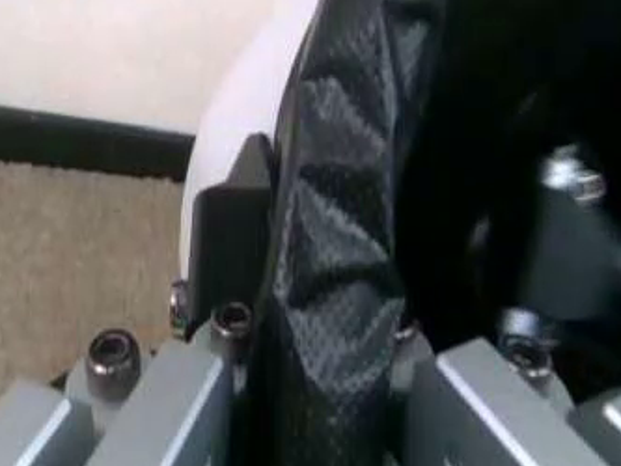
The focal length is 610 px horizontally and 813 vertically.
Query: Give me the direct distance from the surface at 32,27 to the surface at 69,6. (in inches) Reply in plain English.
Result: The distance of the surface at 32,27 from the surface at 69,6 is about 1.4 inches.
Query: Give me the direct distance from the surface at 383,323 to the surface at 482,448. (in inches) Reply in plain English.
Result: The distance of the surface at 383,323 from the surface at 482,448 is about 0.7 inches.
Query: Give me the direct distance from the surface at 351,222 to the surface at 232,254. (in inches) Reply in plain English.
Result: The distance of the surface at 351,222 from the surface at 232,254 is about 1.3 inches.
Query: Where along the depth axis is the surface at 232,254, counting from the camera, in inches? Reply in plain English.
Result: From the viewpoint of this photo, the surface at 232,254 is 4.4 inches away.
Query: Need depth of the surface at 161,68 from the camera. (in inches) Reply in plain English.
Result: From where the picture was taken, the surface at 161,68 is about 22.3 inches away.
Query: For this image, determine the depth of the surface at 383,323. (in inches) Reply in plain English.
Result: The distance between the lens and the surface at 383,323 is 3.5 inches.
